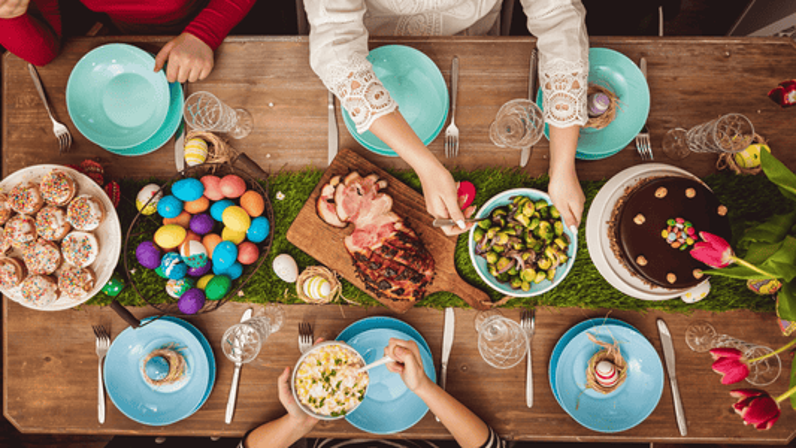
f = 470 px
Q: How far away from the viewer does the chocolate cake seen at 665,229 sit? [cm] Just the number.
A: 82.6
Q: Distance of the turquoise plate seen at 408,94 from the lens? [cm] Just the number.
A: 97.4
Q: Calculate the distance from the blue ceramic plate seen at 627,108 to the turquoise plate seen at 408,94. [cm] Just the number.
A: 44.6
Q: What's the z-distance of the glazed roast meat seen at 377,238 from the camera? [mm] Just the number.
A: 954
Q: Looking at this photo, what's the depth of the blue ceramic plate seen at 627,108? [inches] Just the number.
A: 37.2
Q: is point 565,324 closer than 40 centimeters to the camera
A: No.
